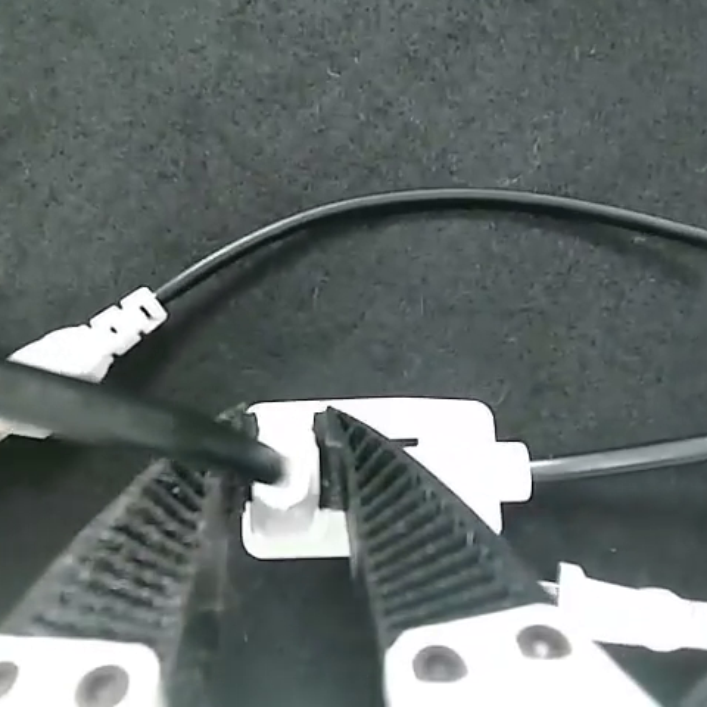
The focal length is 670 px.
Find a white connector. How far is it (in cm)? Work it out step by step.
Location: (648, 617)
Endpoints: (660, 650), (674, 594)
Apparent span = √((674 − 660)² + (650 − 594)²) = 58 px
Physical span ≈ 1.0 cm
Depth = focal length × physical span ÷ apparent span = 670 × 1.0 ÷ 58 = 11.6 cm
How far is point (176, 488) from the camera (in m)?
0.10
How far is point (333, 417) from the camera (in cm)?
12.7
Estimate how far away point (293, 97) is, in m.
0.16
